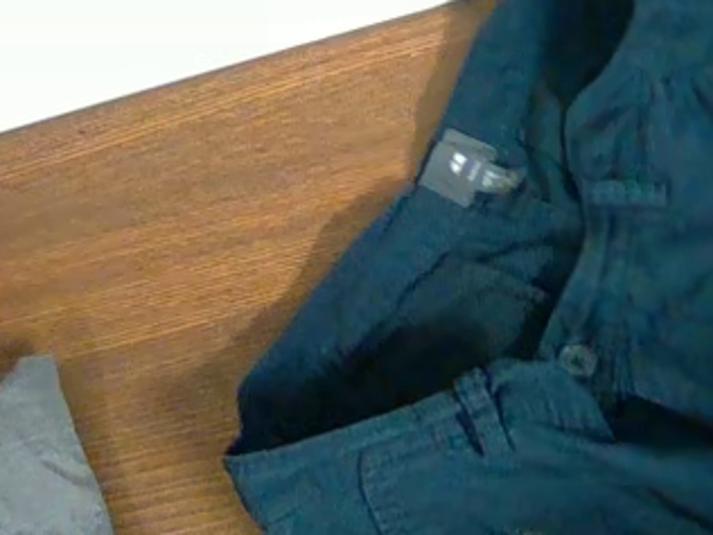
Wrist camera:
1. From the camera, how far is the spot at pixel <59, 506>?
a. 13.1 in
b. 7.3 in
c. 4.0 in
a
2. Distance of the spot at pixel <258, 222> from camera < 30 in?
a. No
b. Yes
b
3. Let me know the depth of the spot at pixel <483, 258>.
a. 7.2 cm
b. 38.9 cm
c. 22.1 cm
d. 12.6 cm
b
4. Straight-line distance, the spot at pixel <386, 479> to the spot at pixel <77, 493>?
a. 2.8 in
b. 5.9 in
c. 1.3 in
b
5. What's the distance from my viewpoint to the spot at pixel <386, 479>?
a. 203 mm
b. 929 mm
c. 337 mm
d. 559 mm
c
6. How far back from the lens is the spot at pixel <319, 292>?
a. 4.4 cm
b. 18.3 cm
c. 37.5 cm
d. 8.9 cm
c
